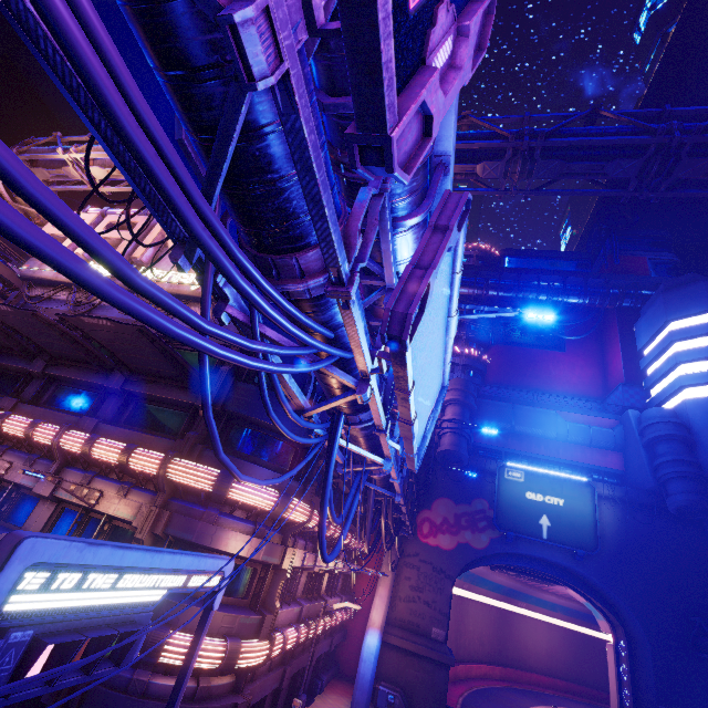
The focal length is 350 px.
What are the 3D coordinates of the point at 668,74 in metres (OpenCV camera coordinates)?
(44.68, -39.65, 50.25)

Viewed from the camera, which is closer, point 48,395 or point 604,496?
point 48,395

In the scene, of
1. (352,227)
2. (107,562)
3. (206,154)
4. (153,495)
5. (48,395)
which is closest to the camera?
(206,154)

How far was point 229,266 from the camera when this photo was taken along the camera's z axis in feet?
9.14

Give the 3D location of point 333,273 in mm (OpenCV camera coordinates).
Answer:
(-243, -951, 4195)

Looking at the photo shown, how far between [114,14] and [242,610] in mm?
15515

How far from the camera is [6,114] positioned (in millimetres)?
64750

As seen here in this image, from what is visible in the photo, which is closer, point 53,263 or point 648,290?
point 53,263

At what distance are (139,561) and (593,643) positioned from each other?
74.9 metres

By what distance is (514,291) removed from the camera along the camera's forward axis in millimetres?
48000

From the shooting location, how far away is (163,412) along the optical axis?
51.8ft

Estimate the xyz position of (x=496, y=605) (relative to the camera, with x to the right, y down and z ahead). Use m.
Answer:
(19.89, 35.21, 49.53)

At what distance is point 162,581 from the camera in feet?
20.1

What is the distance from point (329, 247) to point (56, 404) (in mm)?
19596

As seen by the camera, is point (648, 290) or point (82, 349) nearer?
point (82, 349)

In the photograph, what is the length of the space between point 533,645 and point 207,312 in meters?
68.5

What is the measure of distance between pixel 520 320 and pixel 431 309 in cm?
5157

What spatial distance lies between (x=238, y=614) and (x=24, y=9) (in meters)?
15.0

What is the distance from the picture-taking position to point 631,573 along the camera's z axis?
26453 mm

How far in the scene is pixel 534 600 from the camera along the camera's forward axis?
52.1 m

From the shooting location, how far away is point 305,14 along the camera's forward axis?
2.19 m

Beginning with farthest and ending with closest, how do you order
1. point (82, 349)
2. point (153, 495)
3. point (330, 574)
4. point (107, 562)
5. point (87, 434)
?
point (330, 574) > point (82, 349) > point (87, 434) > point (153, 495) > point (107, 562)

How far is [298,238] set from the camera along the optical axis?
13.8ft
